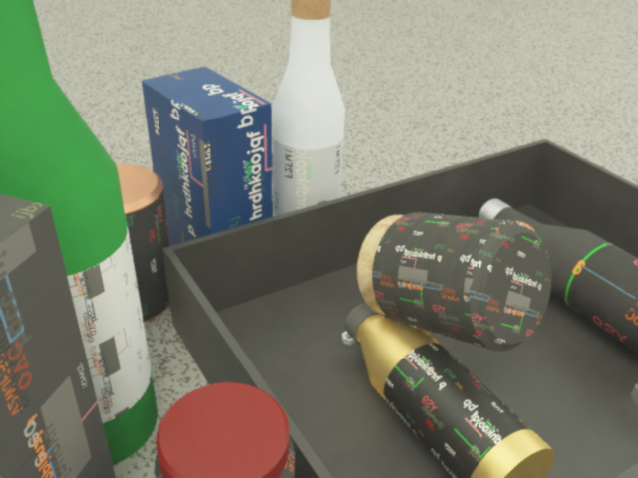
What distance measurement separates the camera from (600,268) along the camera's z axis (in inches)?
19.12

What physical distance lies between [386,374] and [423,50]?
81.1 cm

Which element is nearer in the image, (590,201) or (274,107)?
(274,107)

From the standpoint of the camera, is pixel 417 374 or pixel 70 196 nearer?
pixel 70 196

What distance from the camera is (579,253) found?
501 mm

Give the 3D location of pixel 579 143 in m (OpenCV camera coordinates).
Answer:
(0.331, -0.121, 0.812)

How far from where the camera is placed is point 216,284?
1.656 ft

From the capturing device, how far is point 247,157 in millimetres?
483

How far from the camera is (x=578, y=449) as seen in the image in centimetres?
41.9

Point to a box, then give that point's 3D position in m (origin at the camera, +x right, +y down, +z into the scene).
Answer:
[209, 151], at (-0.078, -0.062, 0.458)

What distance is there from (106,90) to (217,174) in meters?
0.52

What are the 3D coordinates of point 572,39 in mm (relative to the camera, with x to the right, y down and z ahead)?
(469, -369, 1183)

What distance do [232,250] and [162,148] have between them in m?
0.10

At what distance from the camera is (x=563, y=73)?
102.8cm

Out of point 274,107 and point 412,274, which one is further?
point 274,107

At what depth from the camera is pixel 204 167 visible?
46.5 cm

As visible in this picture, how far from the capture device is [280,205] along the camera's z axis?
559 millimetres

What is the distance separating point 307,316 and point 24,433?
283mm
